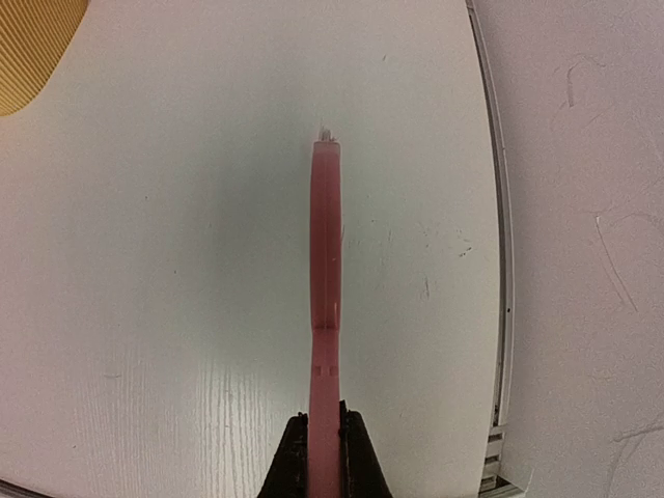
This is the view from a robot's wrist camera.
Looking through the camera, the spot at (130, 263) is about 28 centimeters away.
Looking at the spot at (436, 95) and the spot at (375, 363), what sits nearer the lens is the spot at (375, 363).
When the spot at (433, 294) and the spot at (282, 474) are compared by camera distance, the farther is the spot at (433, 294).
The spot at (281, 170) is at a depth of 32 centimeters.
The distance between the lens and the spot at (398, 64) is 37 centimeters.
